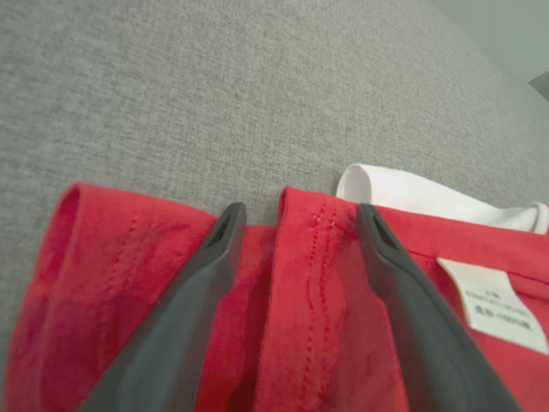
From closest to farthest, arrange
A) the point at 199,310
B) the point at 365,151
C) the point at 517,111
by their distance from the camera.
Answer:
the point at 199,310 < the point at 365,151 < the point at 517,111

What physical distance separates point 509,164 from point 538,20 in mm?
593

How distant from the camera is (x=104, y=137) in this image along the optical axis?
0.282 feet

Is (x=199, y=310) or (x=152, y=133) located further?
(x=152, y=133)

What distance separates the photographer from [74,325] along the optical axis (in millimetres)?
73

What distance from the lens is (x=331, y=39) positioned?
5.62 inches

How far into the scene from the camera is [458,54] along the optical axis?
0.743 ft

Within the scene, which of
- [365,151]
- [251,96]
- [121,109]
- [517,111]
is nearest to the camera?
[121,109]

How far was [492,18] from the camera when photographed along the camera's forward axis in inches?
20.53

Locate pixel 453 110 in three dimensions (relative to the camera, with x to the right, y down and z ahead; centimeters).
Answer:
(12.5, -6.7, 18.3)

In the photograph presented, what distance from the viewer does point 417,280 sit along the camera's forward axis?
0.072 metres

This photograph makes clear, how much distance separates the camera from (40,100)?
8.1 centimetres

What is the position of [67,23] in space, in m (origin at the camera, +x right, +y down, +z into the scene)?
(-0.067, -0.060, 0.089)

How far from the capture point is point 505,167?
0.198 m

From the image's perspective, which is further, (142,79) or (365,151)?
(365,151)

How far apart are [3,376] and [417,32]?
11.02 inches

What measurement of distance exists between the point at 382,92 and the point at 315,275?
0.113 metres

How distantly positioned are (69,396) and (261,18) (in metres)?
0.149

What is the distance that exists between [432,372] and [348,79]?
13.0cm

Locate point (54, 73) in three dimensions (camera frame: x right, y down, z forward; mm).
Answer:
(-67, -40, 84)

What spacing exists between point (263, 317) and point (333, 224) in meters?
0.039

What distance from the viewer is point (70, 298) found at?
0.241ft

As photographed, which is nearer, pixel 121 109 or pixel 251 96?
pixel 121 109
